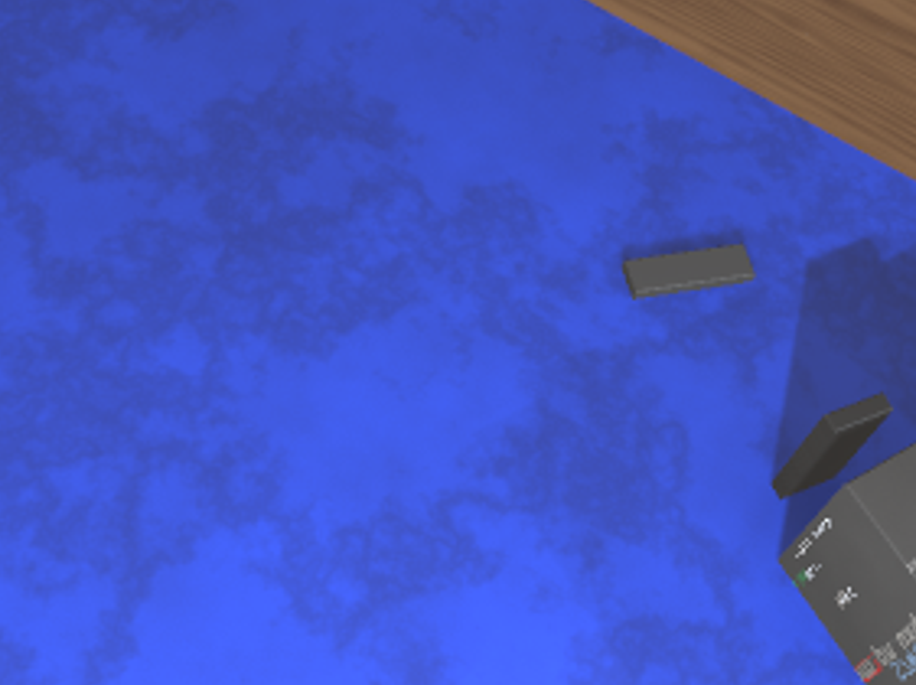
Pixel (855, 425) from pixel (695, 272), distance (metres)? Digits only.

0.13

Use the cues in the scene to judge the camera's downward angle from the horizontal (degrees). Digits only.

60

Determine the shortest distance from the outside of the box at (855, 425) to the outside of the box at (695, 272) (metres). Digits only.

0.10

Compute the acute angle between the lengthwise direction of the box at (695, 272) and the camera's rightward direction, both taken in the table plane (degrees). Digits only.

14

